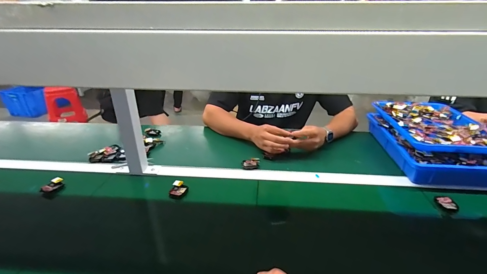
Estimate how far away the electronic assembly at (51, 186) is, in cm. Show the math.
Edges: (39, 191), (63, 181)
Actual span: about 6.5 cm
Span in the image = sqrt((63 - 39)^2 + (191 - 181)^2) = 26 px
Focal length: about 260 px
Depth = focal length * actual span / span in the image = 260 * 6.5 / 26 = 65.0 cm
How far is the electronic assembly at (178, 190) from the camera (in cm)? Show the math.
Edges: (170, 189), (188, 189)
Actual span: about 4.6 cm
Span in the image = 188 - 170 = 18 px
Depth = focal length * actual span / span in the image = 260 * 4.6 / 18 = 66.4 cm
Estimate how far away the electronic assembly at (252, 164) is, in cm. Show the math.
Edges: (241, 164), (259, 162)
Actual span: about 5.2 cm
Span in the image = sqrt((259 - 241)^2 + (164 - 162)^2) = 18 px
Depth = focal length * actual span / span in the image = 260 * 5.2 / 18 = 75.1 cm
